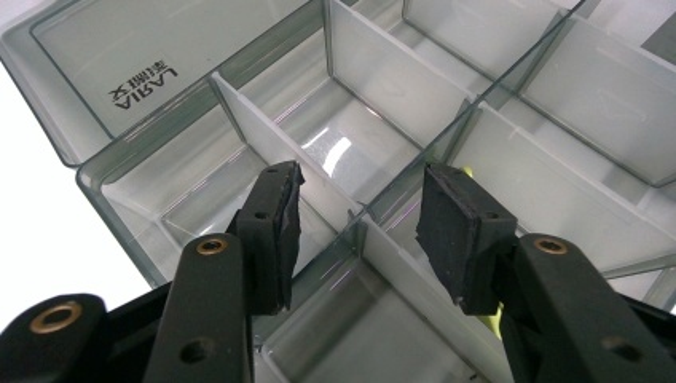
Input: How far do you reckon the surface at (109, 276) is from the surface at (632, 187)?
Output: Close to 199 millimeters.
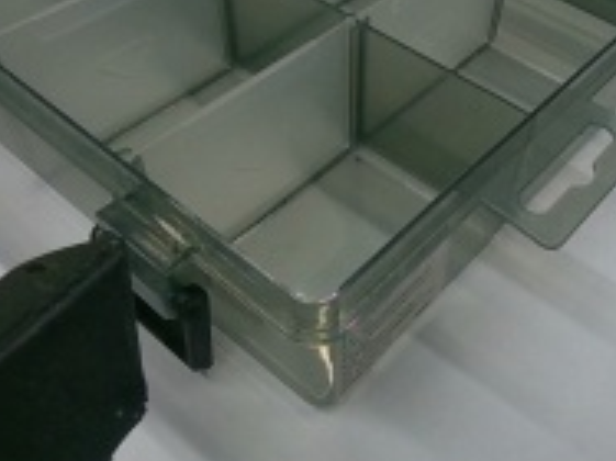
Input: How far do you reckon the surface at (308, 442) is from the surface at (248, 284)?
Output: Close to 41 millimeters.
